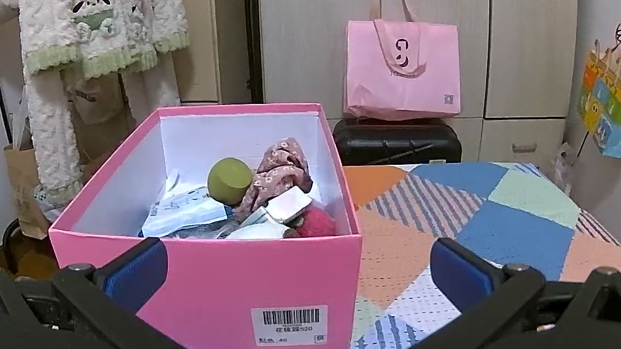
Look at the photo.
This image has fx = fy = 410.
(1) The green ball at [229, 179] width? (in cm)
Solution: I'd say 3.7 cm.
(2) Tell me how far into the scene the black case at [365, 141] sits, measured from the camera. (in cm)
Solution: Roughly 107.2 cm.
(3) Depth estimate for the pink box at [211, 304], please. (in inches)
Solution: The depth is 9.8 in.
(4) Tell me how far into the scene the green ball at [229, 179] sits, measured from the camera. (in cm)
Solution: It's about 36.1 cm away.
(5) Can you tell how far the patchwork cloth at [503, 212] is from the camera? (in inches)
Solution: 17.8 in or so.
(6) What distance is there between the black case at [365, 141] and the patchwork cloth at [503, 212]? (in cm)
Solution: About 63.1 cm apart.
